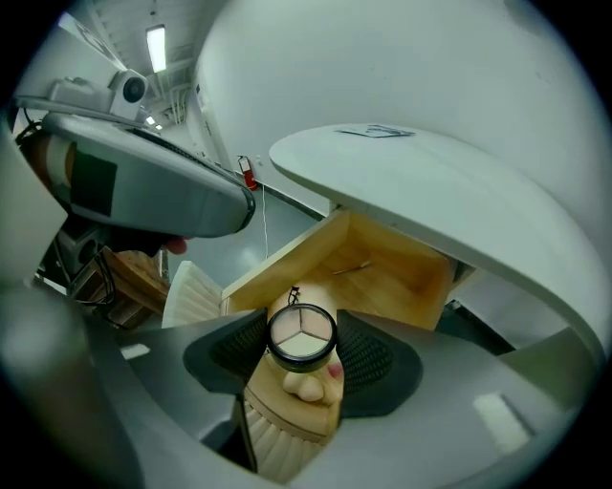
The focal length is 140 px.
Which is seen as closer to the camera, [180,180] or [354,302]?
[180,180]

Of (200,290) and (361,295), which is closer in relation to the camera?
(200,290)

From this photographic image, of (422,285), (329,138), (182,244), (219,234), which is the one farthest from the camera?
(422,285)

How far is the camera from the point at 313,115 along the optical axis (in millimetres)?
624

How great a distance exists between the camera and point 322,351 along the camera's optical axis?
7.4 cm

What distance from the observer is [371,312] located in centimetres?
22.5

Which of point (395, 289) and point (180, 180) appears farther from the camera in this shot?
point (395, 289)

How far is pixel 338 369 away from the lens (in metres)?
0.172

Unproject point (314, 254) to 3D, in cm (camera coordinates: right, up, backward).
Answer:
(1.8, -2.3, -26.8)

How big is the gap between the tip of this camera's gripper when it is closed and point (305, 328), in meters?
0.022

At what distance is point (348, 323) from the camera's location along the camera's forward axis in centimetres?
7.7

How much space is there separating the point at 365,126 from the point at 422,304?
0.387 metres

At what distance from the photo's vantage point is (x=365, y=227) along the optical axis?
0.273 meters

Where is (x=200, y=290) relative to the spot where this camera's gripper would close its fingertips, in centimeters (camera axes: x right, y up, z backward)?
(-11.1, -0.2, -3.3)

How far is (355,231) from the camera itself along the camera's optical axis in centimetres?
29.6

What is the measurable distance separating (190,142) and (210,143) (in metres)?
2.818

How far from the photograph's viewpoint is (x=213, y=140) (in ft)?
7.282

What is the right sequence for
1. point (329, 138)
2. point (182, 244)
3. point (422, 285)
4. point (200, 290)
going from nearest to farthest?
point (182, 244) < point (200, 290) < point (329, 138) < point (422, 285)

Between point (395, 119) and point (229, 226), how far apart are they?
662 mm

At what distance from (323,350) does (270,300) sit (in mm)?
195

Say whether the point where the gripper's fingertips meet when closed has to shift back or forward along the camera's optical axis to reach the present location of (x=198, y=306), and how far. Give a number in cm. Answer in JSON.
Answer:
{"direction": "forward", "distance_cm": 2.4}

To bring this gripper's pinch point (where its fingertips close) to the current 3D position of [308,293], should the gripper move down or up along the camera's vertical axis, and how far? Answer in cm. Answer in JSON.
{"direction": "down", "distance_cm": 4.5}

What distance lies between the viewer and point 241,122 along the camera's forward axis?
3.872 feet

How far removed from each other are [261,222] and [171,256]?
3.370ft

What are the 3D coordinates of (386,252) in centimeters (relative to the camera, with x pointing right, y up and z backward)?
(16.6, -2.1, -26.7)

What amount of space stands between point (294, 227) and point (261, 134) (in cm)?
89.0

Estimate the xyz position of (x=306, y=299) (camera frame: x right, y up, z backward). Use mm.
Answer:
(4, -106, -258)
